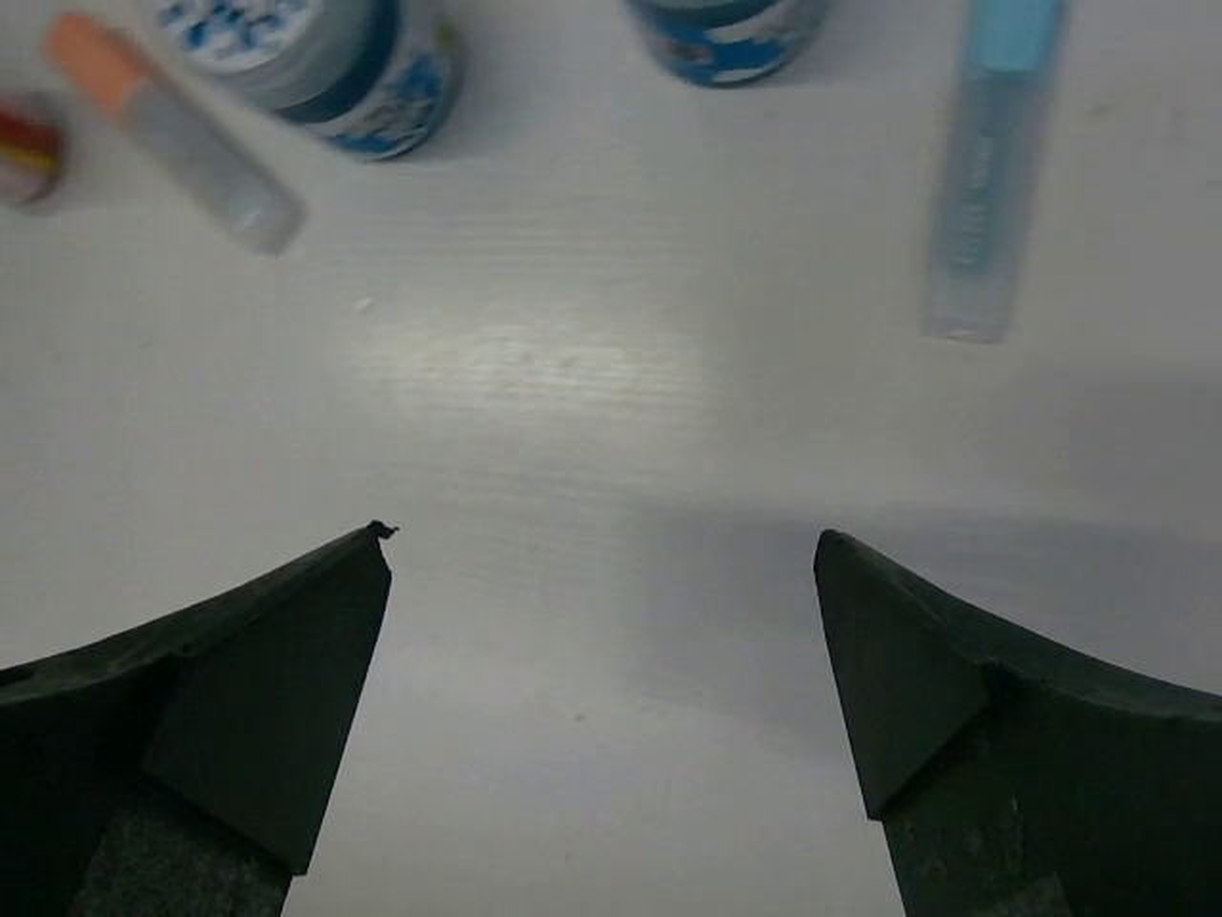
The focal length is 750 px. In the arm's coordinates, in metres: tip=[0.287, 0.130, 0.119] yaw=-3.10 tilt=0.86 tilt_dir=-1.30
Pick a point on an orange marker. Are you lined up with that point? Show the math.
Orange marker: pixel (107, 67)
Going straight down, the gripper lands at: (692, 499)
Error right in the image ≈ -0.214 m
Error up in the image ≈ 0.157 m
Image right, in the arm's axes = (cos(yaw), sin(yaw)) = (cos(-3.10), sin(-3.10)) = (-0.999, -0.042)
Image up, in the arm's axes = (-sin(yaw), cos(yaw)) = (0.042, -0.999)
Move = error right × image right + error up × image up = -0.214 × (-0.999, -0.042) + 0.157 × (0.042, -0.999) = (0.220, -0.148) m
Target = tip + move = (0.287, 0.130) + (0.220, -0.148) = (0.507, -0.018) m
Length of the move = √(0.220² + (-0.148)²) = 0.265 m
Lined up (within 0.02 m)? 0.265 ≥ 0.02, so no
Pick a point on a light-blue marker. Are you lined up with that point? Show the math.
Light-blue marker: pixel (1012, 56)
Going straight down, the gripper lands at: (692, 499)
Error right in the image ≈ 0.092 m
Error up in the image ≈ 0.126 m
Image right, in the arm's axes = (cos(yaw), sin(yaw)) = (cos(-3.10), sin(-3.10)) = (-0.999, -0.042)
Image up, in the arm's axes = (-sin(yaw), cos(yaw)) = (0.042, -0.999)
Move = error right × image right + error up × image up = 0.092 × (-0.999, -0.042) + 0.126 × (0.042, -0.999) = (-0.087, -0.130) m
Target = tip + move = (0.287, 0.130) + (-0.087, -0.130) = (0.200, 0.000) m
Length of the move = √((-0.087)² + (-0.130)²) = 0.156 m
Lined up (within 0.02 m)? 0.156 ≥ 0.02, so no
